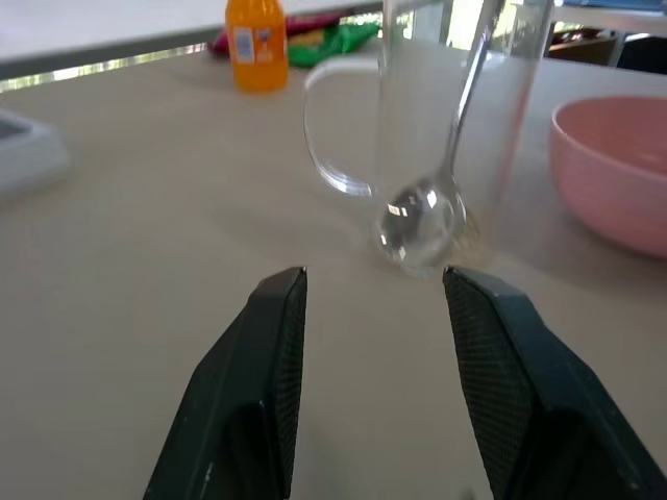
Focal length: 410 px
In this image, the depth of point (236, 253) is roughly 21.5 cm.
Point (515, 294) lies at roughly 7.6 cm from the camera.
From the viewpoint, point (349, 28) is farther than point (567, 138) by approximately 40.2 cm.
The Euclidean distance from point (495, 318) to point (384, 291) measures 12.1 cm.
